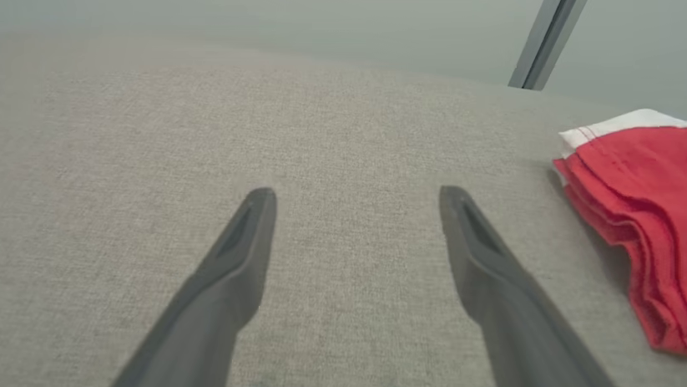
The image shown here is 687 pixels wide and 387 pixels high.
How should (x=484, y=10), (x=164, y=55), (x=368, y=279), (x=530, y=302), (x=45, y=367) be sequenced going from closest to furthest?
(x=530, y=302) → (x=45, y=367) → (x=368, y=279) → (x=164, y=55) → (x=484, y=10)

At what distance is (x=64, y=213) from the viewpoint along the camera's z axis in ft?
0.70

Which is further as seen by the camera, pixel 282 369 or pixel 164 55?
pixel 164 55

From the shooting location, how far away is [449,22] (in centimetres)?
62.6

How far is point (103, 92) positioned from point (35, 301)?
0.18 m

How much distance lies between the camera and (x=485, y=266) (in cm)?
8.0

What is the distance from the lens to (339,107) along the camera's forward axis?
322 mm

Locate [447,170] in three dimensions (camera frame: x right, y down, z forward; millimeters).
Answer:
(69, -14, 271)

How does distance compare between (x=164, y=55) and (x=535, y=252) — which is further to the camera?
(x=164, y=55)

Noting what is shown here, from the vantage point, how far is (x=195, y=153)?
0.844ft

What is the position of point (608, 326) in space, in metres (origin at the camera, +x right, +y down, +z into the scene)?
(0.127, 0.064, 0.199)

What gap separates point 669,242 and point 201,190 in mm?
240

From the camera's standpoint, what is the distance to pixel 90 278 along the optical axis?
18.9 centimetres

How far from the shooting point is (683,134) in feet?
0.78

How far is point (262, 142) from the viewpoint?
10.73 inches

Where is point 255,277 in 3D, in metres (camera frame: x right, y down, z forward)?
(-0.017, 0.016, 0.085)

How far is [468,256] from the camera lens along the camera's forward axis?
3.30 inches

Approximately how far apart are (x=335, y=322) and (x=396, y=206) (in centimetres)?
7.9

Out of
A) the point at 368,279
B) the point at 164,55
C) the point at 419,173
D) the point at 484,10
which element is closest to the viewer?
the point at 368,279

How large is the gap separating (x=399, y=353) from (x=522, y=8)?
0.61 meters

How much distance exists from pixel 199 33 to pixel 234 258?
0.65 metres

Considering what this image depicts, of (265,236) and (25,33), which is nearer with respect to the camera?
(265,236)

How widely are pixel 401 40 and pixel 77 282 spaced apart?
1.899ft
